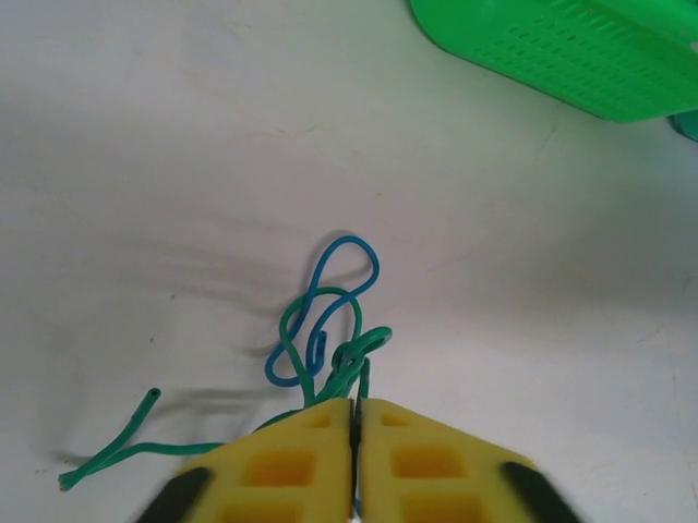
The side-to-side move that centers the gripper on the green basket at x=618, y=59 is 5.0 in right.
For the jaws to point directly at the green basket at x=618, y=59, the camera frame direction is up.
The distance between the lens and the green basket at x=618, y=59 is 8.1 in.
